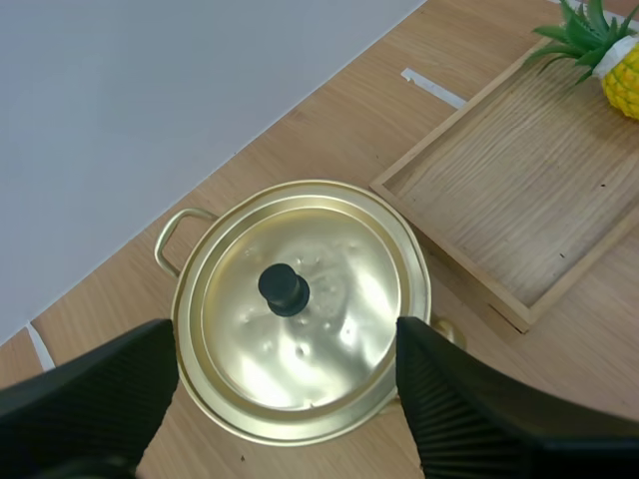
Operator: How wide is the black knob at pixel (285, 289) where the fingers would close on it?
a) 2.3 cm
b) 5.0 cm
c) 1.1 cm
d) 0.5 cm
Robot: a
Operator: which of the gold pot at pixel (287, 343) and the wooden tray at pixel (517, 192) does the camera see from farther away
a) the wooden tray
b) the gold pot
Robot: a
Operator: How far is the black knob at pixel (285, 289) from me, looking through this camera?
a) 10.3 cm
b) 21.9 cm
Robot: b
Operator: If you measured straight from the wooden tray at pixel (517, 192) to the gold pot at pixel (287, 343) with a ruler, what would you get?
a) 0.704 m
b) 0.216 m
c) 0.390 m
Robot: b
